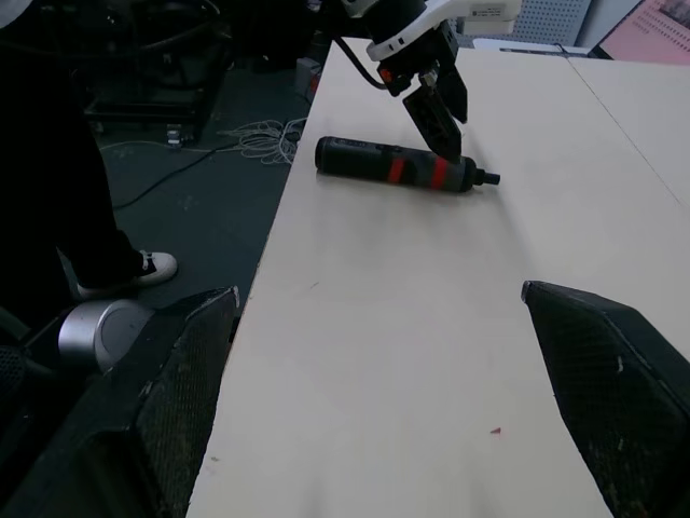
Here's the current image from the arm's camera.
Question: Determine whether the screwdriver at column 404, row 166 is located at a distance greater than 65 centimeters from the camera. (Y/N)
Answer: N.

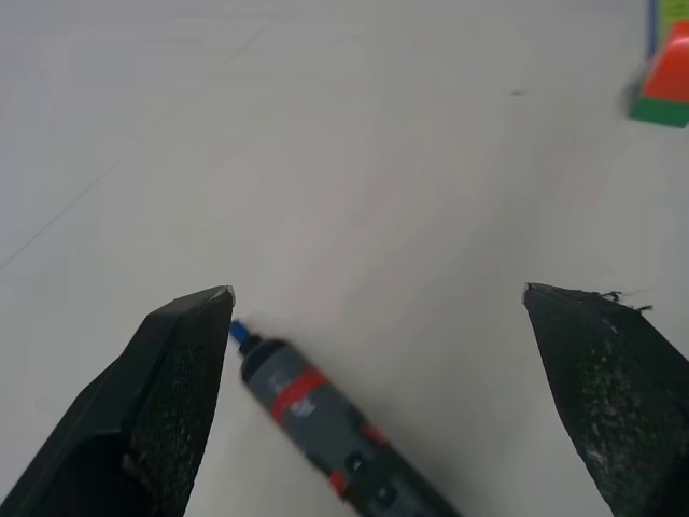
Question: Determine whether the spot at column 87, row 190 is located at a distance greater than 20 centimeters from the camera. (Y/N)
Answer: Y.

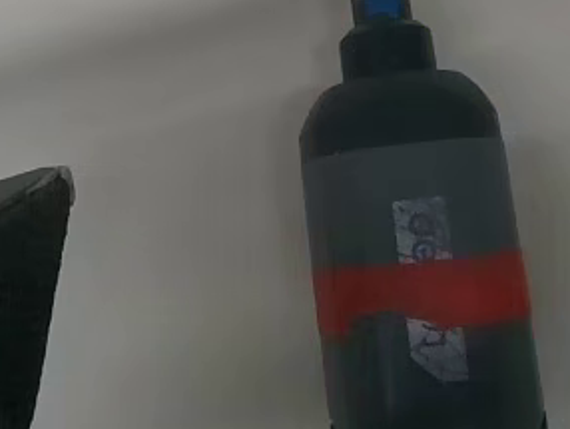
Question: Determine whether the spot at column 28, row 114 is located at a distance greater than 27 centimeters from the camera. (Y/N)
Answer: N.

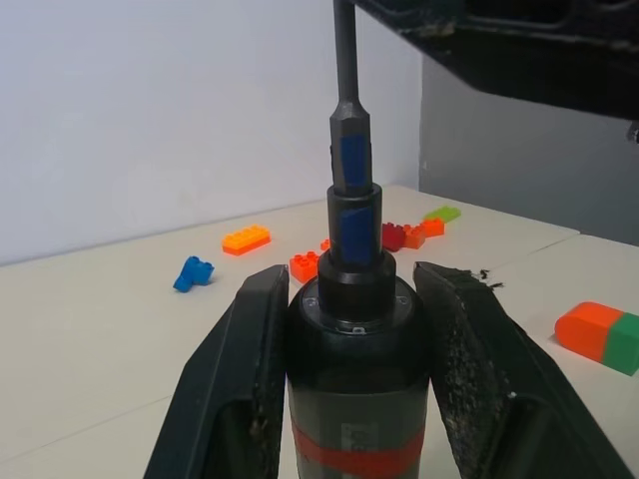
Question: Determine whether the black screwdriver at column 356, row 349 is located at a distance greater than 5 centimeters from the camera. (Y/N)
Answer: Y.

